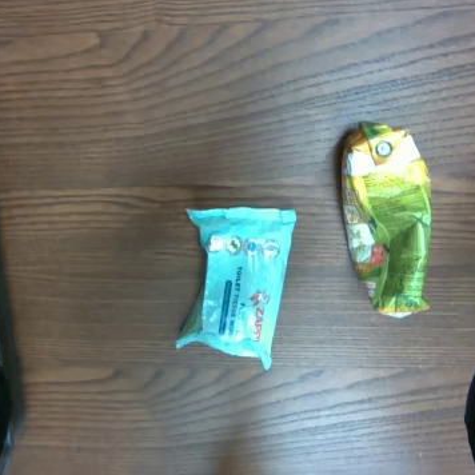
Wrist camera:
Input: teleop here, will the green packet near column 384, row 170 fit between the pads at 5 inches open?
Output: Yep.
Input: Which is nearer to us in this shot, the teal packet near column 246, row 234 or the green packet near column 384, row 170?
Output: The green packet.
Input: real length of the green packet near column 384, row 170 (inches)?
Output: About 5.1 inches.
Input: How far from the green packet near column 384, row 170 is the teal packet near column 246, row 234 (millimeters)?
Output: About 112 millimeters.
